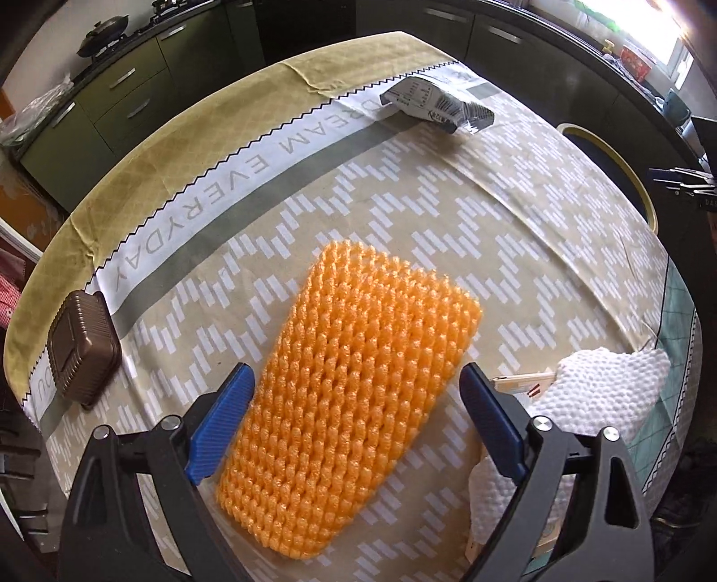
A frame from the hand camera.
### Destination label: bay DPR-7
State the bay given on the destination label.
Bay DPR-7

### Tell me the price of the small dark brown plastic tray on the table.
Can't tell from the photo.

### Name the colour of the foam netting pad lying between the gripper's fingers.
The foam netting pad is orange.

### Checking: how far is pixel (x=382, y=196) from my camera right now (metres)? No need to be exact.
~0.16 m

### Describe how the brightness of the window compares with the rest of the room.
Much brighter, nearly washed out.

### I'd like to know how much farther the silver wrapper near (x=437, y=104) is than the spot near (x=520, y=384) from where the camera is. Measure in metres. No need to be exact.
~0.06 m

